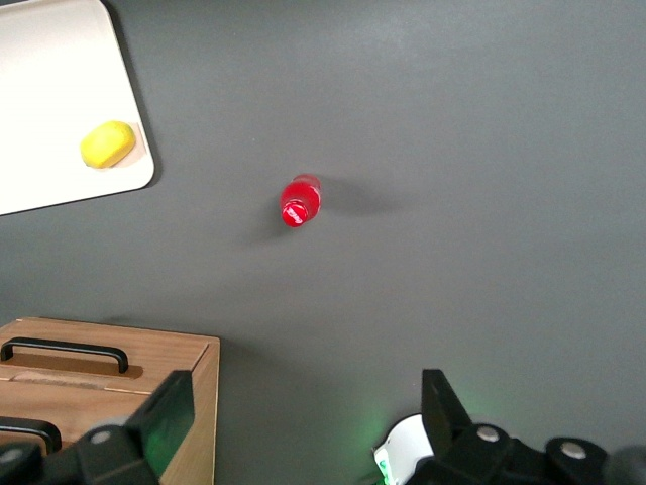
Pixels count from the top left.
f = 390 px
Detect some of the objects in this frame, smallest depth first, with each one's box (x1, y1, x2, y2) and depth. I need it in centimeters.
red bottle: [280, 174, 321, 227]; 43.9 cm
wooden drawer cabinet: [0, 318, 219, 485]; 46.3 cm
yellow lemon: [81, 120, 135, 169]; 53.2 cm
white tray: [0, 0, 154, 214]; 53.4 cm

